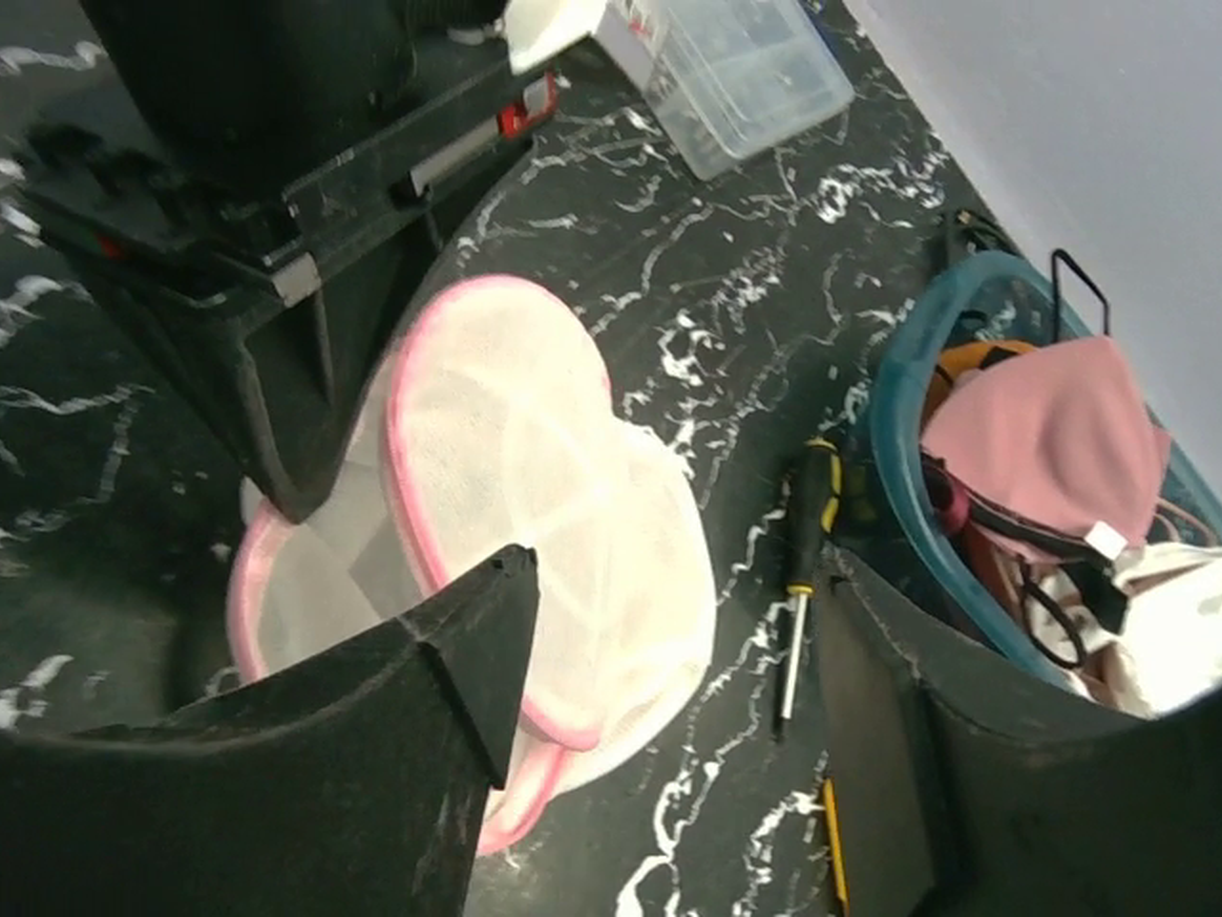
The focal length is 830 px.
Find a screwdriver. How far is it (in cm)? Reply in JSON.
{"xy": [816, 478], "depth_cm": 43.9}
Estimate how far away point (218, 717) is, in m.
0.073
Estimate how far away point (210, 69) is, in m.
0.149
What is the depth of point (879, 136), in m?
0.620
